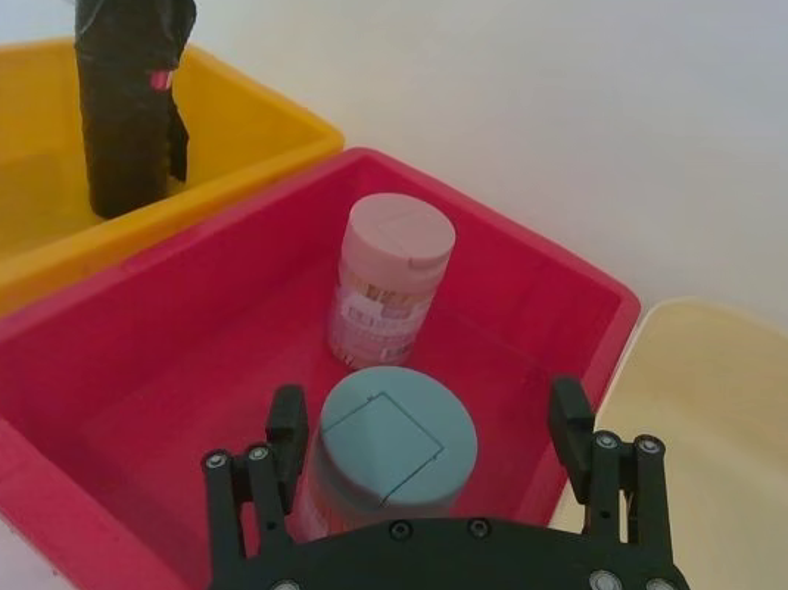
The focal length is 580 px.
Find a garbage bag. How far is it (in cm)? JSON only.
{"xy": [134, 8], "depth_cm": 26.2}
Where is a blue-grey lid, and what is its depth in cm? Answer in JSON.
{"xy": [396, 434], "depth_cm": 17.4}
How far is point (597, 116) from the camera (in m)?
0.360
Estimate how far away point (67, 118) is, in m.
0.364
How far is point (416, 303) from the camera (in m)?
0.266
